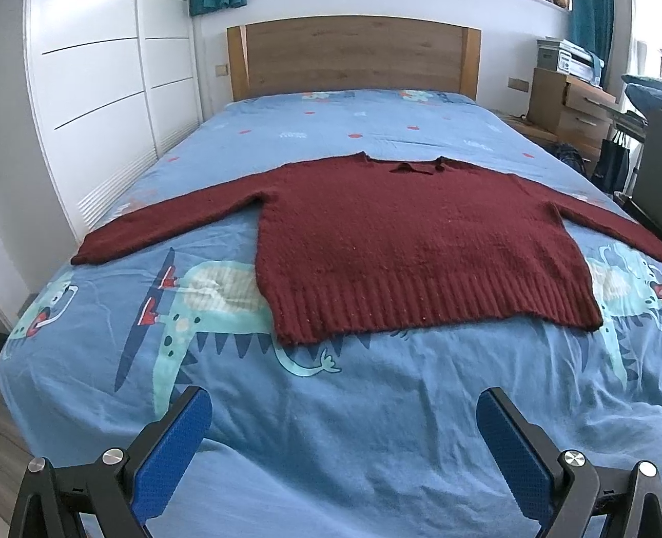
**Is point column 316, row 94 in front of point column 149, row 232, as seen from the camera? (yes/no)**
no

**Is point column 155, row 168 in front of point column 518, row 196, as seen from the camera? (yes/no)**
no

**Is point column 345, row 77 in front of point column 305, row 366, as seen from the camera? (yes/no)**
no

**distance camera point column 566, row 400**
21.4 cm

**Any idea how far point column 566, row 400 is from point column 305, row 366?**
25.2 cm

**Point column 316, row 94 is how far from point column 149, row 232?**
149.1 cm

